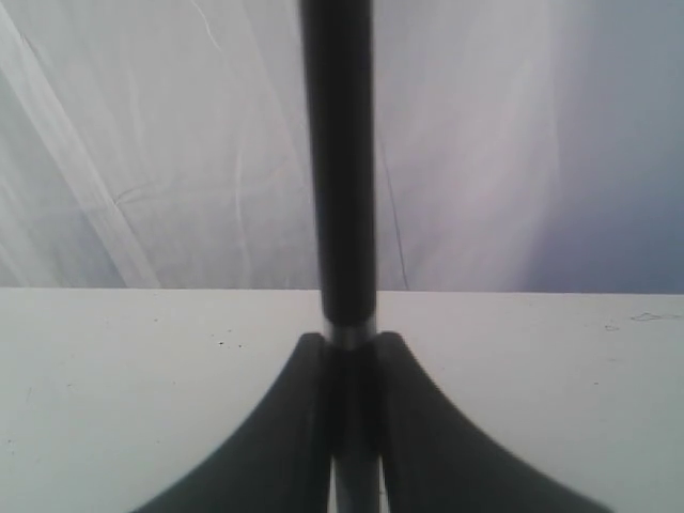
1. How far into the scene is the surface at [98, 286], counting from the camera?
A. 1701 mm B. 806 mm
B. 806 mm
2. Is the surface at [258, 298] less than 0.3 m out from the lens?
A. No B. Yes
A. No
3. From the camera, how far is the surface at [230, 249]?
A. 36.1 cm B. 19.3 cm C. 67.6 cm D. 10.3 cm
C. 67.6 cm
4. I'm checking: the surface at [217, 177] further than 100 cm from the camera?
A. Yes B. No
B. No
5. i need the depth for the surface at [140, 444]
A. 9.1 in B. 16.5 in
B. 16.5 in
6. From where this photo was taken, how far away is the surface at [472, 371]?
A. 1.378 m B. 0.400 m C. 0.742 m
B. 0.400 m
